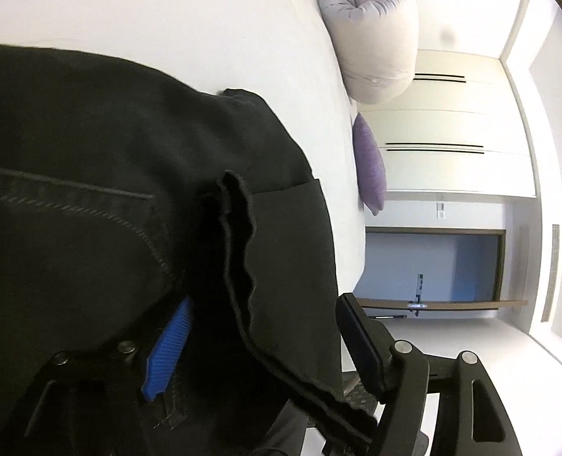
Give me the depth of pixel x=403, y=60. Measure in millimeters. 652 mm
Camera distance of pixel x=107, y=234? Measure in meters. 0.080 m
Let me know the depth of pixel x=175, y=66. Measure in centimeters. 14.0 cm
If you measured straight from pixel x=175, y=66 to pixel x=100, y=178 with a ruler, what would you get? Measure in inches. 4.6 in
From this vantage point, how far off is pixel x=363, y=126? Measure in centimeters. 107.5 cm
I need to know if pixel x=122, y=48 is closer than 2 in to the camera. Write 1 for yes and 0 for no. 0
